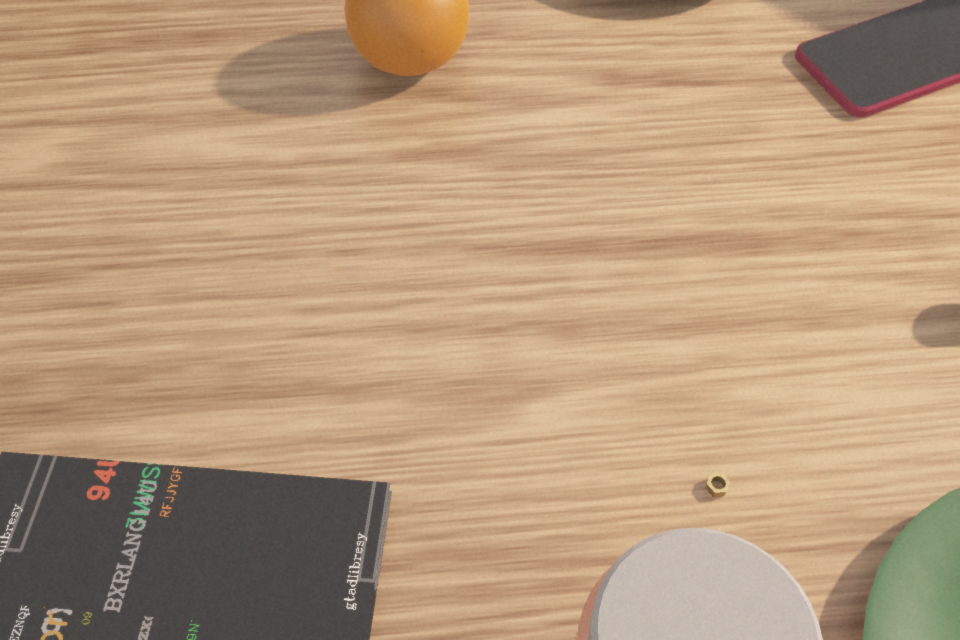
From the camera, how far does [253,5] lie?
670mm

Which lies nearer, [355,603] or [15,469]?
[355,603]

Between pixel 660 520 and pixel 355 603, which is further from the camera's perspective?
pixel 660 520

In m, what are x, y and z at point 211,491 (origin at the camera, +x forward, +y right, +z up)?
(0.455, -0.124, -0.079)

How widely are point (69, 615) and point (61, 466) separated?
0.07 meters

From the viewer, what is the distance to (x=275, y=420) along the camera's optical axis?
488mm

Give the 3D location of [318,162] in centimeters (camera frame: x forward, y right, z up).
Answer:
(58.7, -9.6, 9.4)

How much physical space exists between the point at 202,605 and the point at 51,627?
0.208ft

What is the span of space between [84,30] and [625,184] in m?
0.37

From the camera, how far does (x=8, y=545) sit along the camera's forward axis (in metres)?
0.44

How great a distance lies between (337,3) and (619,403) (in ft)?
1.16

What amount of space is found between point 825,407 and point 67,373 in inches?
15.09

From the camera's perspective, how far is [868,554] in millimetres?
448

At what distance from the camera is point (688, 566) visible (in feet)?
1.07

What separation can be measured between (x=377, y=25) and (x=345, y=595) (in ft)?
1.08

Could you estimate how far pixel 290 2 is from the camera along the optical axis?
671 millimetres

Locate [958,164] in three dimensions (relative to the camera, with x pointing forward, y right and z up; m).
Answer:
(0.584, 0.283, 0.092)

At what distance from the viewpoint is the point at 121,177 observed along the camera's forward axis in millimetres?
581

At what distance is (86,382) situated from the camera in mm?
501

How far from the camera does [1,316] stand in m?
0.52

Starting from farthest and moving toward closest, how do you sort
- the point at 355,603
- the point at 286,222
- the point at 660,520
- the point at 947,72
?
the point at 947,72 > the point at 286,222 > the point at 660,520 > the point at 355,603

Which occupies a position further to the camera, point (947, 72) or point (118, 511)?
point (947, 72)

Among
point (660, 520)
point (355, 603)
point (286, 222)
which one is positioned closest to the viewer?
point (355, 603)
